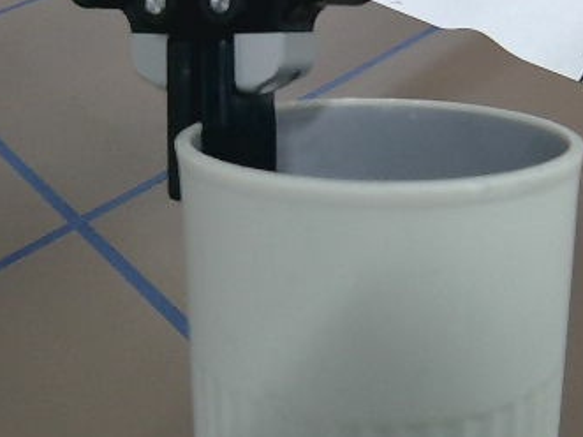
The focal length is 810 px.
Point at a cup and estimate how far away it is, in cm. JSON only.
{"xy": [379, 282], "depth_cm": 16.6}
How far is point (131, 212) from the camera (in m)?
0.61
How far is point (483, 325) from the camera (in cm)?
17.2
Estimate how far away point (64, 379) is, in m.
0.48
